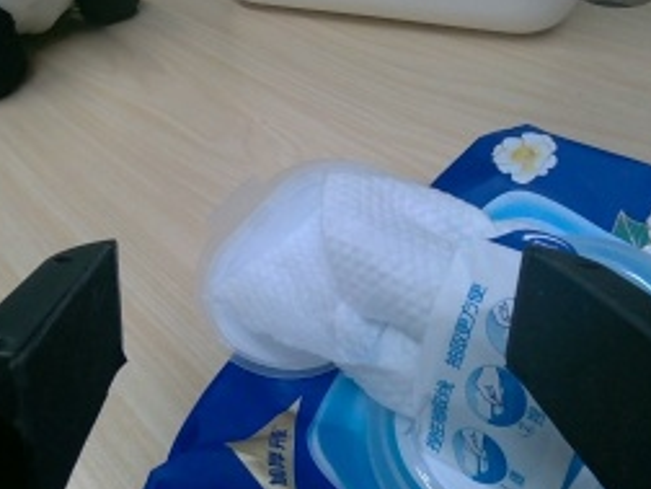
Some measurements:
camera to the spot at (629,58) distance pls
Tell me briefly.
It's roughly 34.6 cm from the lens.
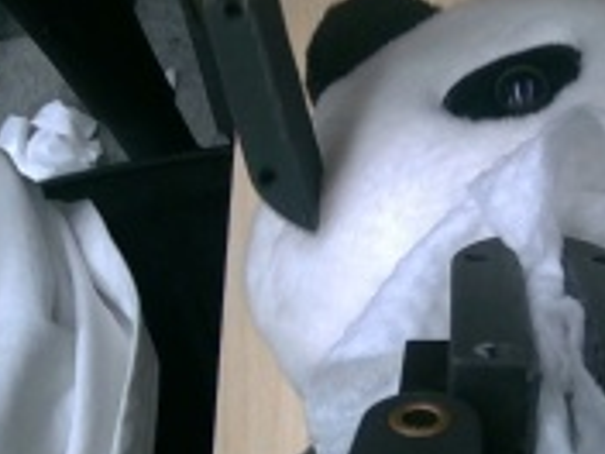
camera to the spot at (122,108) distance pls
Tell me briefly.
It's roughly 54.4 cm from the lens.
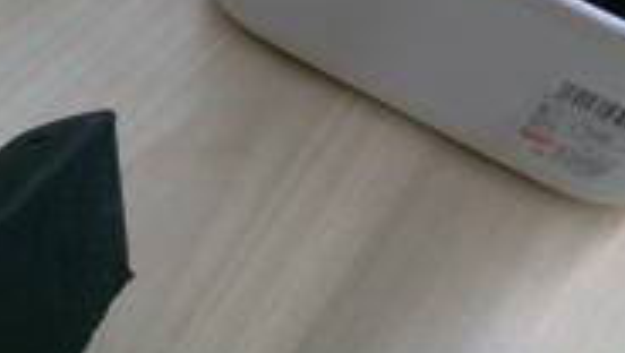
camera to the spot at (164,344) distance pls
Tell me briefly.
It's roughly 19.8 cm from the lens.
